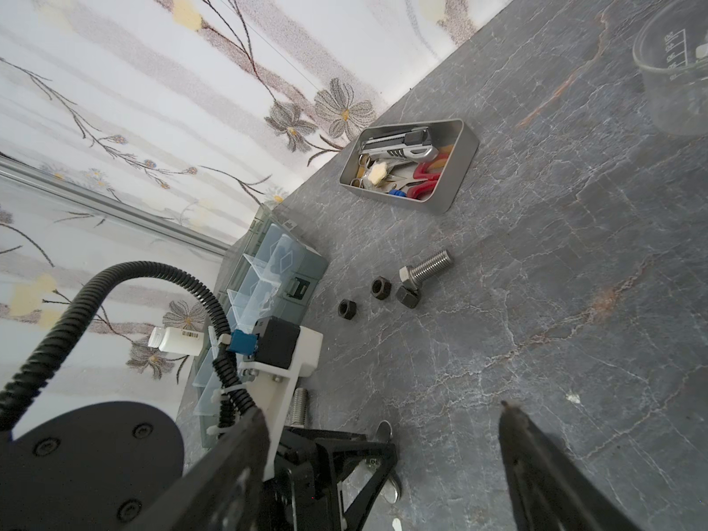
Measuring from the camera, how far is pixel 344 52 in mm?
439

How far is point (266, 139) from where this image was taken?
0.594 meters

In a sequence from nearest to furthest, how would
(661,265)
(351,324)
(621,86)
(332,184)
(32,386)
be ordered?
(32,386) < (661,265) < (621,86) < (351,324) < (332,184)

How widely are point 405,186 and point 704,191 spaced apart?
24.8 centimetres

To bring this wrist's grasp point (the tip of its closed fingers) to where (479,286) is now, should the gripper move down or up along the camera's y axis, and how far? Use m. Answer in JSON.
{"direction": "up", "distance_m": 0.031}

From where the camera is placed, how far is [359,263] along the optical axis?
1.256 ft

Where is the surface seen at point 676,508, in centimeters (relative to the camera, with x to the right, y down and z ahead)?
(15.1, 10.7, 13.0)

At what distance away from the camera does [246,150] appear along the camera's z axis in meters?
0.624

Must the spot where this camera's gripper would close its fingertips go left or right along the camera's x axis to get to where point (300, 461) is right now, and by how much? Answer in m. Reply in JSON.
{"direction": "left", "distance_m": 0.040}

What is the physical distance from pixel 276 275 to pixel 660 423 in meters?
0.435

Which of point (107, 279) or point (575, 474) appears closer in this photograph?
point (575, 474)

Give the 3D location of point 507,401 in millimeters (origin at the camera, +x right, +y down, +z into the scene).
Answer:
(107, 87, 200)

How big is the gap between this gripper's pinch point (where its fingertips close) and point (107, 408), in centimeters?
12.0

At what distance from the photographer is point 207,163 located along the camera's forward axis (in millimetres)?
669

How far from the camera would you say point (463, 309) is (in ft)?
0.812

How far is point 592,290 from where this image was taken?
0.590 ft

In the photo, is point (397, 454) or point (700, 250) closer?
point (700, 250)

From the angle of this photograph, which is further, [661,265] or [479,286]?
[479,286]

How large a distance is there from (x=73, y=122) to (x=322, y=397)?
0.677 m

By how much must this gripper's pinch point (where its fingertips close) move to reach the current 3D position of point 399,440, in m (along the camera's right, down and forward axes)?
(0.032, 0.092, 0.163)

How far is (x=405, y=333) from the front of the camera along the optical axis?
28.9 cm

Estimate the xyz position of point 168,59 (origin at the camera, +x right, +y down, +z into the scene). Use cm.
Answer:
(-28.5, -30.1, 48.6)

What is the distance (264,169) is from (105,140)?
30.6 centimetres

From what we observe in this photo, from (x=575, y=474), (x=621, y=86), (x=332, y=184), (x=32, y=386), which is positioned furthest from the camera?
(x=332, y=184)

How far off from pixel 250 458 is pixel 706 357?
0.687 feet

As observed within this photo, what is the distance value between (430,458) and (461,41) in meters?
0.473

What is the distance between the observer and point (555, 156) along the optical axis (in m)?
0.226
